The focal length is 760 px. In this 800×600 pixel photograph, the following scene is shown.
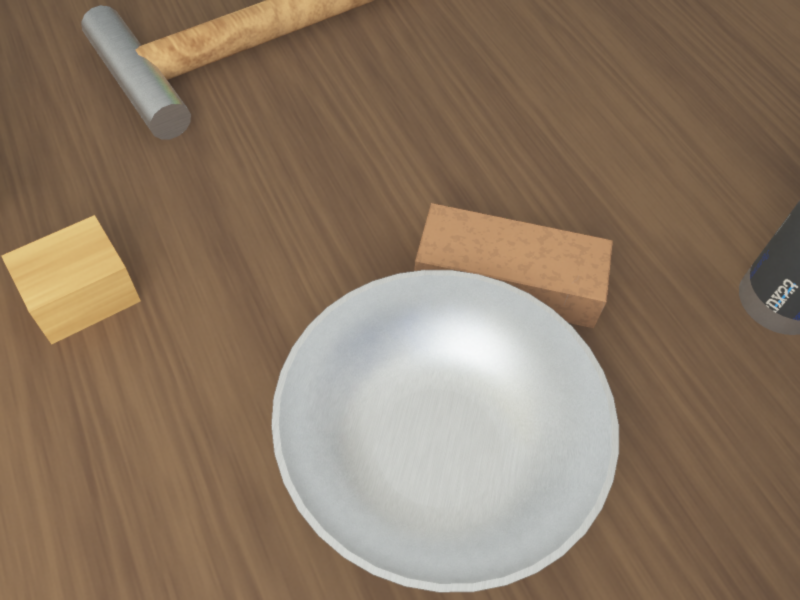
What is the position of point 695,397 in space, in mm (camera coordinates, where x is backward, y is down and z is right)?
(-397, 51, 154)

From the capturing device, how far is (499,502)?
358 millimetres

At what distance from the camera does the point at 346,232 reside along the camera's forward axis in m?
0.447

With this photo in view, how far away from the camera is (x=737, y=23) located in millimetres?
568

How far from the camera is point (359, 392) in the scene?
382 millimetres

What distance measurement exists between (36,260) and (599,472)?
29.4 centimetres

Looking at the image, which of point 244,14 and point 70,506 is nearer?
point 70,506

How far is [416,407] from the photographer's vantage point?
0.383 metres

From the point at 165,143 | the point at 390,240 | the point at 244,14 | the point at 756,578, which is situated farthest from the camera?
the point at 244,14

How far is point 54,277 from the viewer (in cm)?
38.4

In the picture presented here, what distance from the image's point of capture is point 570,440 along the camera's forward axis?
36.0 centimetres

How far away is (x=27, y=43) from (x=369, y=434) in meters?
0.374

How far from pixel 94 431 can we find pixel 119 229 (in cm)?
12.6

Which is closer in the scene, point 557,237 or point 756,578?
point 756,578

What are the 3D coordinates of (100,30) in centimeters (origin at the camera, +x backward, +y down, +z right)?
(-49.7, -17.6, -19.5)

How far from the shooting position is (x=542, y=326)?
37.6 cm

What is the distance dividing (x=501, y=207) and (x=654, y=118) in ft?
0.444
